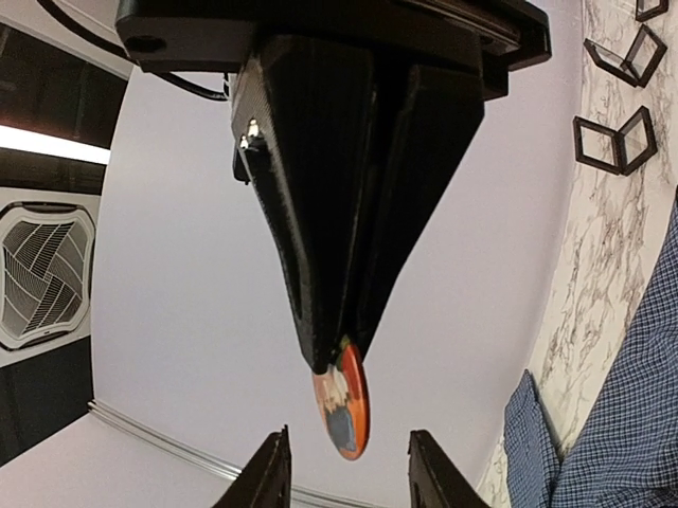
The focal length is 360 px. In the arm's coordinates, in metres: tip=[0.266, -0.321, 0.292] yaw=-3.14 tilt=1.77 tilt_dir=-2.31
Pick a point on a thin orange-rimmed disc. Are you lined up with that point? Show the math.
Thin orange-rimmed disc: pixel (342, 399)
Spot straight below the gripper: (349, 446)
Offset right in the picture: about 0.014 m
Offset up in the picture: about -0.009 m, after correcting for the viewing angle (in raw pixels, the point is above the landing spot)
Picture right, in the arm's axes = (cos(yaw), sin(yaw)) = (cos(-3.14), sin(-3.14)) = (-1.000, -0.002)
Picture up, in the arm's axes = (-sin(yaw), cos(yaw)) = (0.002, -1.000)
Move = offset right * picture right + offset up * picture up = 0.014 * (-1.000, -0.002) + (-0.009) * (0.002, -1.000) = (-0.014, 0.009) m
Goal = tip + move = (0.266, -0.321) + (-0.014, 0.009) = (0.252, -0.312) m
Distance to move = sqrt((-0.014)^2 + 0.009^2) = 0.017 m
Lined up (within 0.02 m)? 0.017 < 0.02, so yes
